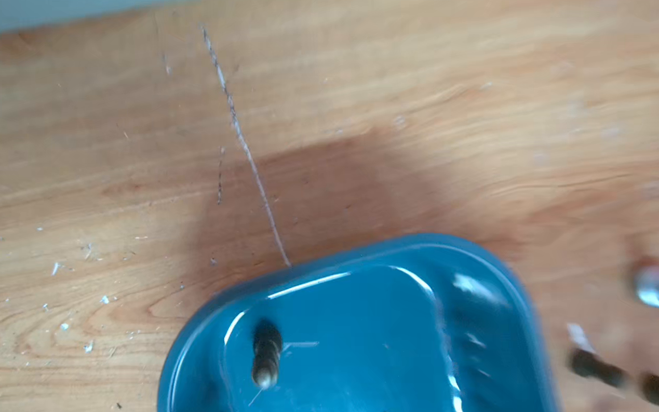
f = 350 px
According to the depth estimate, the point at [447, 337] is twenty-two centimetres from the camera.
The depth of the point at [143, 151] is twenty centimetres.
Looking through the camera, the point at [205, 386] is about seventeen centimetres away.
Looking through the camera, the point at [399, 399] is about twenty-one centimetres away.
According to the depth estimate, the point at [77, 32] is twenty centimetres from the camera.
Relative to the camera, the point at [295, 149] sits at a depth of twenty-two centimetres.
